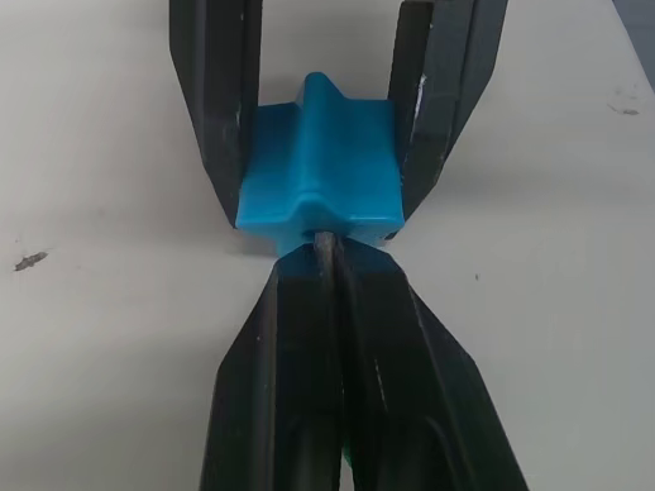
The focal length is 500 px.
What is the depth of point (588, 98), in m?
0.14
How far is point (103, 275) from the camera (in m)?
0.11
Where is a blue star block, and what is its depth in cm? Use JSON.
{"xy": [324, 167], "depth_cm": 8.9}
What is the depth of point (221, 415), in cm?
6.1
